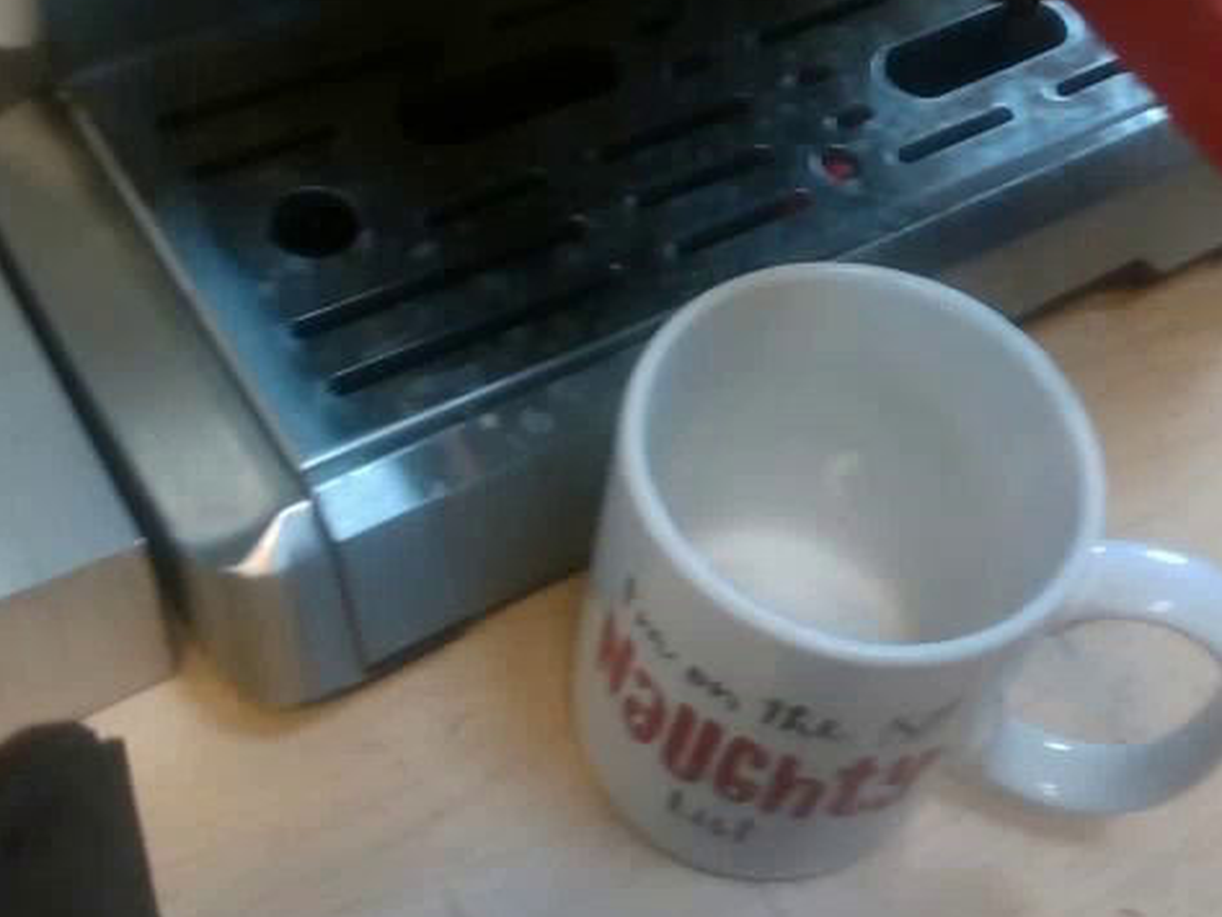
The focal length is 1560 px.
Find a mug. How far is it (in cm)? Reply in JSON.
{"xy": [833, 569], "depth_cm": 33.9}
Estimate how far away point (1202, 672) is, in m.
0.352
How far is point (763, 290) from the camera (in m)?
0.275
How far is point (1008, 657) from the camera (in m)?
0.249
